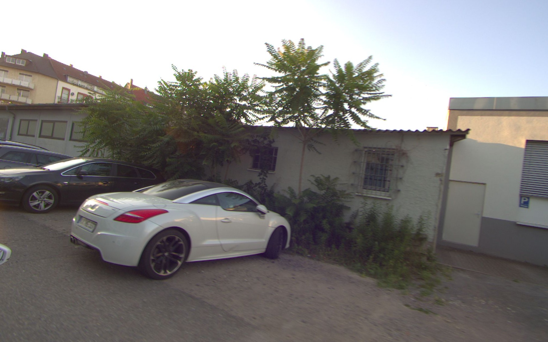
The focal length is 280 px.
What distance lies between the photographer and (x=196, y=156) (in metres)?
10.4

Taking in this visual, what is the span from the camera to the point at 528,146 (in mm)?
8838

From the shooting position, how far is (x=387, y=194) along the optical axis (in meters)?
7.29

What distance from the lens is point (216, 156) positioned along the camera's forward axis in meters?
8.25

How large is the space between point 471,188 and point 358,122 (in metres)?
5.89

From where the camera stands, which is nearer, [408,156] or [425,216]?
[425,216]

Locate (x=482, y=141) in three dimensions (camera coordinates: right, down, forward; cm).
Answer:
(687, -118, 933)

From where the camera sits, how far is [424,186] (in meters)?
6.82

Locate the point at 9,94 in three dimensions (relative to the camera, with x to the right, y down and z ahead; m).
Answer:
(-48.91, -14.89, 51.80)

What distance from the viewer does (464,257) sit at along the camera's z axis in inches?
306

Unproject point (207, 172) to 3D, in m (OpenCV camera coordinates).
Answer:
(-2.44, -0.23, 10.22)

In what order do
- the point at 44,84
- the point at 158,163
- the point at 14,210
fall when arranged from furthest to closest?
the point at 44,84 → the point at 158,163 → the point at 14,210

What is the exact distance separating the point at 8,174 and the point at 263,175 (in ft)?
20.0

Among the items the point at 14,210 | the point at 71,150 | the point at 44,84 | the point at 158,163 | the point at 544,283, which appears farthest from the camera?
the point at 44,84

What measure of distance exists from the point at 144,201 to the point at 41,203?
448cm

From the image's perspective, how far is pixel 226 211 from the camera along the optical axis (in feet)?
15.5

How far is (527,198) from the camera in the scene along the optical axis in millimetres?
8828

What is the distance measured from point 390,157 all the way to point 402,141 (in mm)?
533

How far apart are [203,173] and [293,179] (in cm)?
288

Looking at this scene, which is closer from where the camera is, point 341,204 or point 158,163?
point 341,204

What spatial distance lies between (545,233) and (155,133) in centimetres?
1250

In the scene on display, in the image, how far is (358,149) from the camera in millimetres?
7624

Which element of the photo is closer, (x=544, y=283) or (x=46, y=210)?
(x=544, y=283)
